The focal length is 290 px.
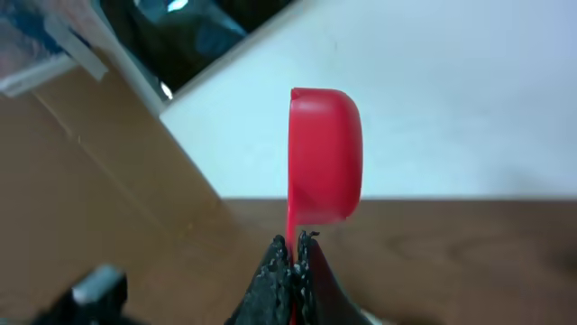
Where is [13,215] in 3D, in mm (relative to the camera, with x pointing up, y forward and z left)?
(-136, 726, 681)

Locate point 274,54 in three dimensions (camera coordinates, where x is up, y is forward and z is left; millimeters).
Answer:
(190, 522, 20)

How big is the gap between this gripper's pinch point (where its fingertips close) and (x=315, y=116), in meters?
0.051

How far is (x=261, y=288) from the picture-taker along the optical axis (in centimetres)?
6.9

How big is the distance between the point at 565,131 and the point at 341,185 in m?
0.378

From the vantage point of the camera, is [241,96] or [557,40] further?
[241,96]

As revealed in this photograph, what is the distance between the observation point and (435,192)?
0.481 m

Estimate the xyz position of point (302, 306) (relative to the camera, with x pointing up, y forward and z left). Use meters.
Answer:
(-0.031, 0.062, -0.004)

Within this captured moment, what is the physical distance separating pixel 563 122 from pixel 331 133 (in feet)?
1.225

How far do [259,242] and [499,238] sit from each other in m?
0.467

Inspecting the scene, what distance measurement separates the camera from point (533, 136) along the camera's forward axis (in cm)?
34.7

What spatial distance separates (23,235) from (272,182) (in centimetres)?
64.4

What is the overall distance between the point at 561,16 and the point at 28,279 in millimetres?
1102

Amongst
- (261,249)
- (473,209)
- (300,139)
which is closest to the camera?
(300,139)

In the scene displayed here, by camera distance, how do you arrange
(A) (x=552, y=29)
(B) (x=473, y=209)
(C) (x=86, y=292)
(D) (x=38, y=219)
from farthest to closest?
(D) (x=38, y=219) > (B) (x=473, y=209) > (A) (x=552, y=29) > (C) (x=86, y=292)

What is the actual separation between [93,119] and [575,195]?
106.8cm

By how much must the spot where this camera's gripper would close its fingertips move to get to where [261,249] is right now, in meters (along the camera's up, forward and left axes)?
(-0.162, 0.555, 0.053)

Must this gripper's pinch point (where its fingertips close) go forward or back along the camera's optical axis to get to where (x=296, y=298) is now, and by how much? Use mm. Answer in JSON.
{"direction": "back", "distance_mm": 29}

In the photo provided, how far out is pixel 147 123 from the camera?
957 mm

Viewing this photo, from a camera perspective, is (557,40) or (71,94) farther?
(71,94)

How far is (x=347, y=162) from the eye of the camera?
0.310 feet

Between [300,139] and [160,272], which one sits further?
[160,272]

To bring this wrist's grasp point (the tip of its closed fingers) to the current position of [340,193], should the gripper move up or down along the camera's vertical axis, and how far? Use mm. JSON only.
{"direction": "up", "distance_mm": 24}

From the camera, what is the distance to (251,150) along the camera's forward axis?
752 mm

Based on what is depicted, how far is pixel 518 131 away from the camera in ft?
1.160

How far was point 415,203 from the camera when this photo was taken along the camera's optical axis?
1.677ft

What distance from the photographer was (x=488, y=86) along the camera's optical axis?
346 mm
